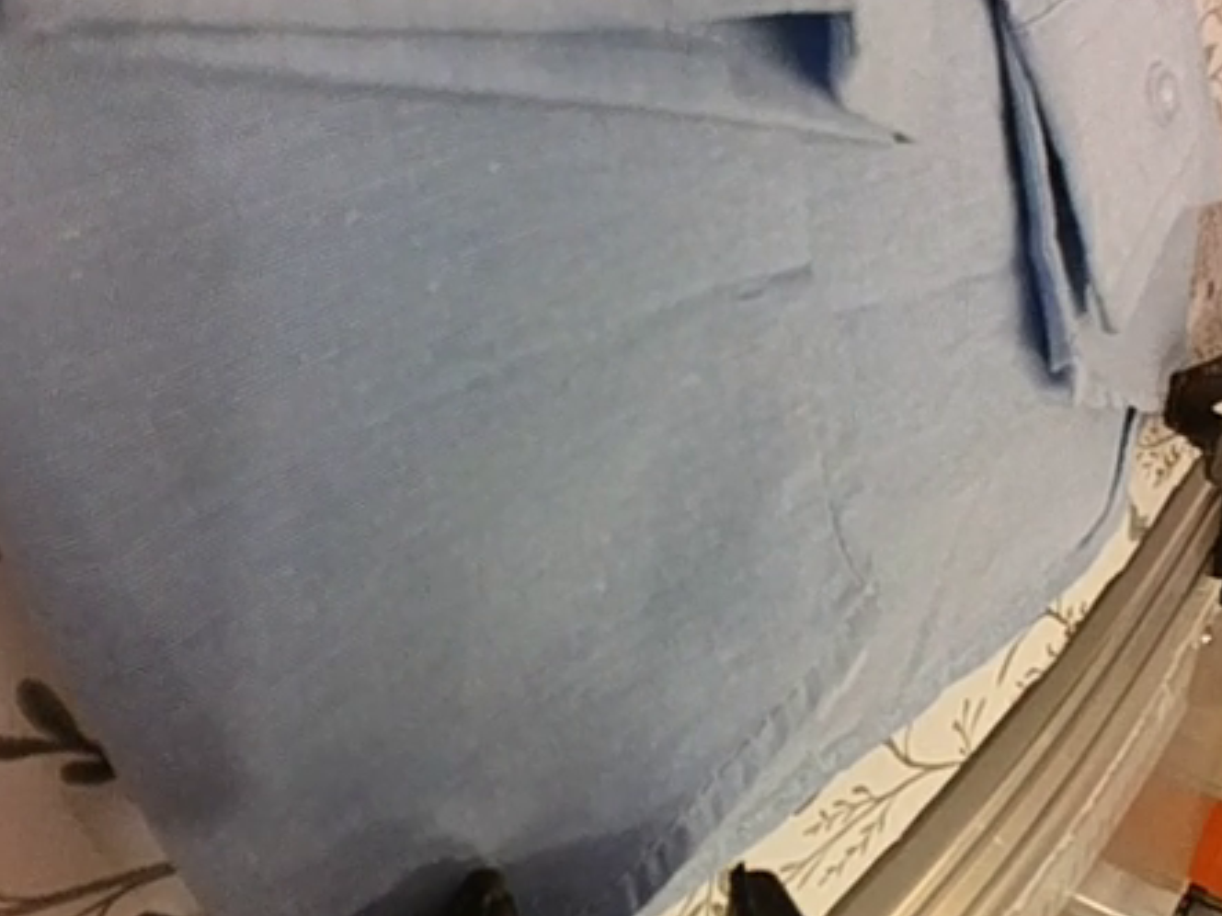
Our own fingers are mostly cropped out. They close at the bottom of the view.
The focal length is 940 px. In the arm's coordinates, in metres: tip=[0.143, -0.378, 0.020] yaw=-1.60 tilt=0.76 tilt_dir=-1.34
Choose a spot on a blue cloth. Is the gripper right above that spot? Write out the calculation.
Blue cloth: at (508, 437)
Spot straight below the gripper: (571, 868)
Error right in the image ≈ -0.006 m
Error up in the image ≈ 0.052 m
Image right, in the arm's axes = (cos(yaw), sin(yaw)) = (cos(-1.60), sin(-1.60)) = (-0.029, -1.000)
Image up, in the arm's axes = (-sin(yaw), cos(yaw)) = (1.000, -0.029)
Move = error right × image right + error up × image up = -0.006 × (-0.029, -1.000) + 0.052 × (1.000, -0.029) = (0.052, 0.004) m
Target = tip + move = (0.143, -0.378) + (0.052, 0.004) = (0.195, -0.374) m
Distance to move = √(0.052² + 0.004²) = 0.052 m
Lined up (within 0.02 m)? 0.052 ≥ 0.02, so no
